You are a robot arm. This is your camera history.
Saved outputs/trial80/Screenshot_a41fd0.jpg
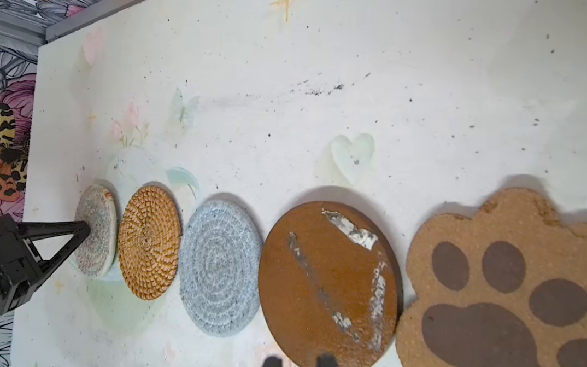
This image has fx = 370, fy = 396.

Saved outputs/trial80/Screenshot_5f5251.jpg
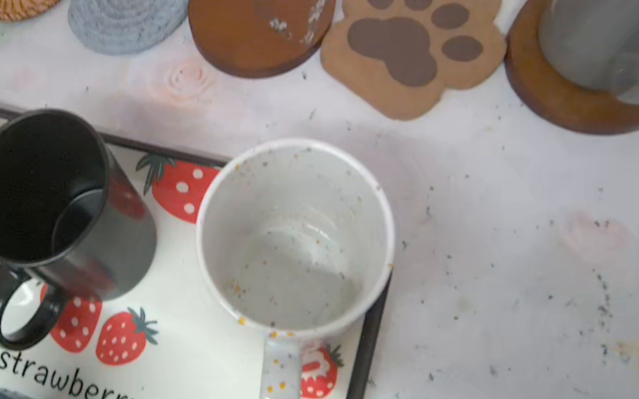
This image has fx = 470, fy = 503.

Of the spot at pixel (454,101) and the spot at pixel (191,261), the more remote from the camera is the spot at pixel (454,101).
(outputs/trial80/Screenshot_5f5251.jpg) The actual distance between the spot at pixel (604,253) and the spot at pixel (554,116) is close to 86 millimetres.
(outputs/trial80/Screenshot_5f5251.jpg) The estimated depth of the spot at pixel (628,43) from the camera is 326 millimetres.
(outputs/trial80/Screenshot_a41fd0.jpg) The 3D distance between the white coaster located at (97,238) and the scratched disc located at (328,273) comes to 310 millimetres.
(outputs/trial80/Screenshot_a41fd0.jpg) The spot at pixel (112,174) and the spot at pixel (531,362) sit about 433 millimetres from each other.
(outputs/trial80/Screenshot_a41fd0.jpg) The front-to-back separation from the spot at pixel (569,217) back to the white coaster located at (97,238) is 250 millimetres.
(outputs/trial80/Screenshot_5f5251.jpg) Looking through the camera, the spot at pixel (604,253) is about 336 millimetres away.
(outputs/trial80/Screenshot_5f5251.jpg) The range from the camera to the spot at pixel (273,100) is 360 millimetres.
